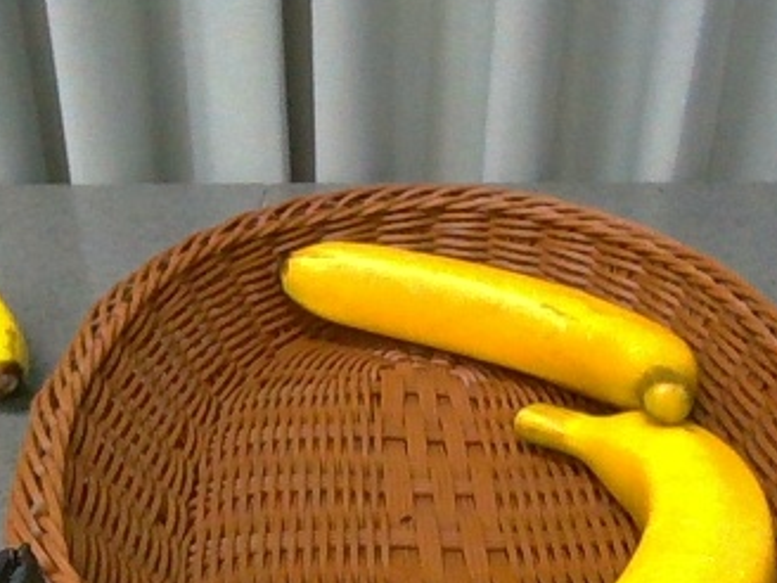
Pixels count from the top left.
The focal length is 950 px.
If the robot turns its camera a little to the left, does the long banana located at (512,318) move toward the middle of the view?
no
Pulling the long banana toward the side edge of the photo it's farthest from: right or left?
left
